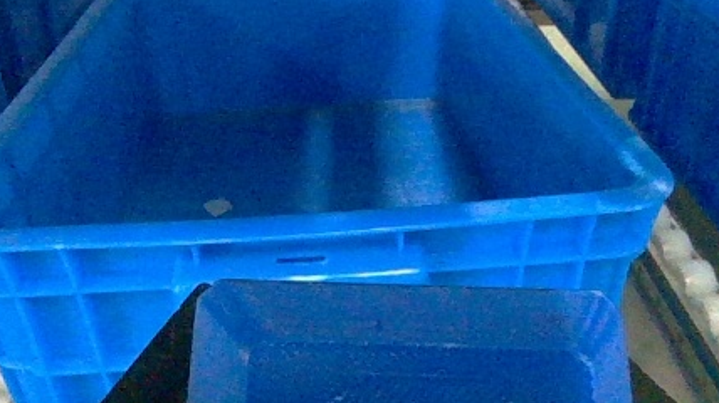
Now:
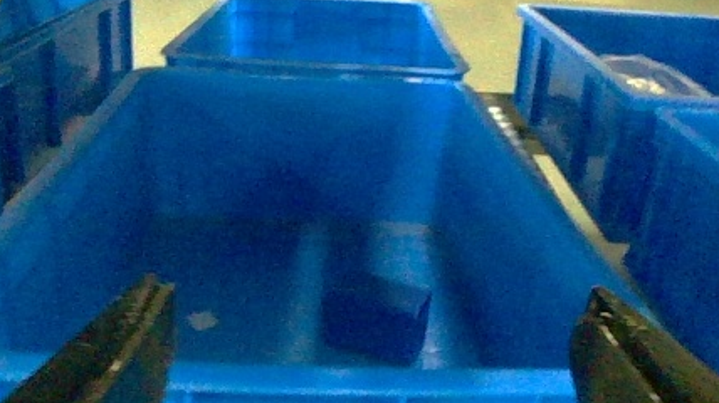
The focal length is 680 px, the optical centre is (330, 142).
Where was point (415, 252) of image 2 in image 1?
[421, 125]
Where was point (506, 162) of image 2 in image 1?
[502, 19]
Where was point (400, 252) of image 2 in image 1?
[406, 127]
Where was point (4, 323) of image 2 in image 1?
[19, 212]
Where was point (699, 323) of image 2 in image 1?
[705, 163]
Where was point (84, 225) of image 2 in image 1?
[89, 123]
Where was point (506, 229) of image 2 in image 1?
[505, 86]
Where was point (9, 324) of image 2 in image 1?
[25, 214]
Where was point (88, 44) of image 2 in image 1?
out of view
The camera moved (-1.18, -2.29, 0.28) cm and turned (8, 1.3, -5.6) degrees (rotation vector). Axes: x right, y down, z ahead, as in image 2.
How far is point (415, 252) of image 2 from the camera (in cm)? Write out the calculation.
In image 1: (421, 125)
Lens distortion: small
Corrected for the turn = (421, 125) rotated by (-8, -1.3, 5.6) degrees = (403, 228)
Disparity in y = 228 - 252 = -24 px
Pixels from centre = 228 - 142 = 86 px
Depth = (focal length * move down - pixels from centre * move ahead) / disparity = (680 * (-2.29) - 86 * 0.28) / (-24) = (-1557.2 - 24.08) / (-24) = -1581.28 / (-24) = 65.9 cm
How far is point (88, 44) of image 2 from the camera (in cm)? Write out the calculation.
In image 1: out of view, so can't triangulate
Depth ≈ 91.2 cm
